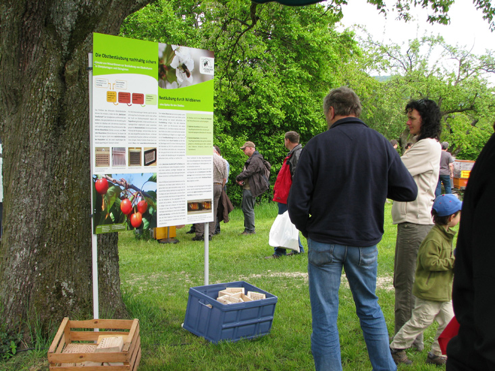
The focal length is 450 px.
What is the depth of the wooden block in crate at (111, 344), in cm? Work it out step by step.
Opposite edges: (97, 345), (123, 345)
Real size ≈ 18.9 cm
Size in the image = 123 − 97 = 26 px
Distance from the camera = focal length × real size / size in the image = 450 × 18.9 / 26 = 327.1 cm
